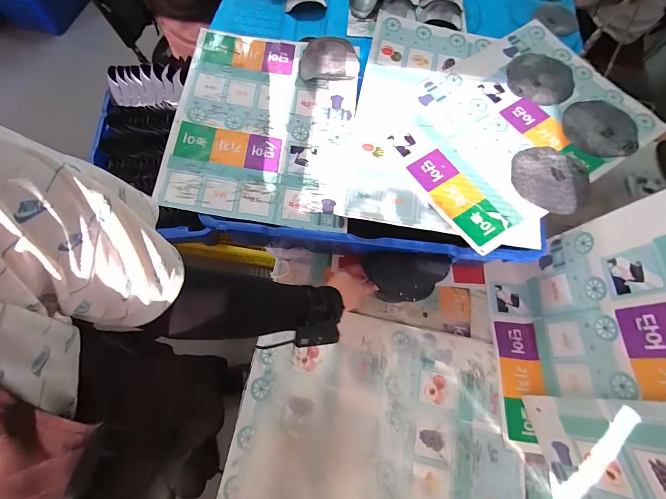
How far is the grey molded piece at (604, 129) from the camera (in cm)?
71.2
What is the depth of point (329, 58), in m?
0.743
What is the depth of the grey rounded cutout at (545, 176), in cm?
67.2
